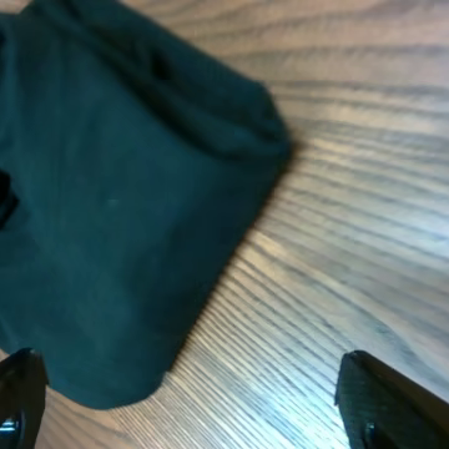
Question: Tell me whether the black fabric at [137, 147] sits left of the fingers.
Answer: Yes

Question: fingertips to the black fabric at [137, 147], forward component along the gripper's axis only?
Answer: About 0.119 m

